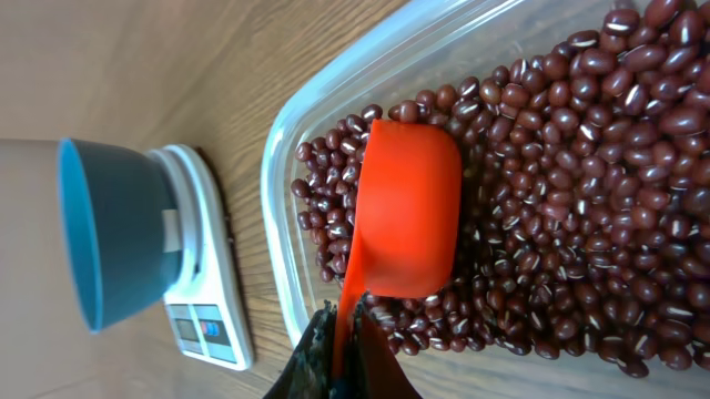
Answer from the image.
Tell me: point [676, 247] or point [249, 79], which is nearer the camera? -> point [676, 247]
For this image, determine the depth of point [482, 358]. -> 16.3 cm
If I'm looking through this camera, how far away is point [266, 370]? -> 30.7 cm
Find the real distance, not the image one, between point [223, 197] and point [676, 247]. -> 31.3 cm
What's the camera's distance to point [134, 362]? -> 64.8 cm
